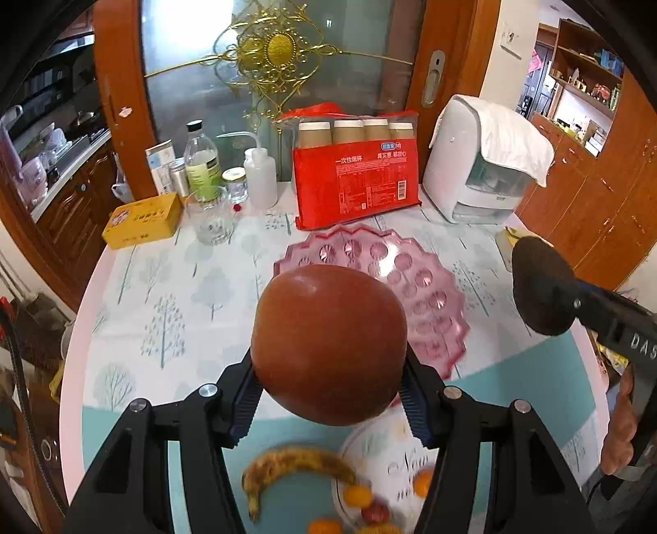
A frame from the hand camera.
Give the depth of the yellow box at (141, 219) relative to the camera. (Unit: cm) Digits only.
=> 41.6
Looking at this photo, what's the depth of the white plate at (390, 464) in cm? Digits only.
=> 25.2
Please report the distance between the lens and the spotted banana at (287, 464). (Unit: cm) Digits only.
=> 22.5
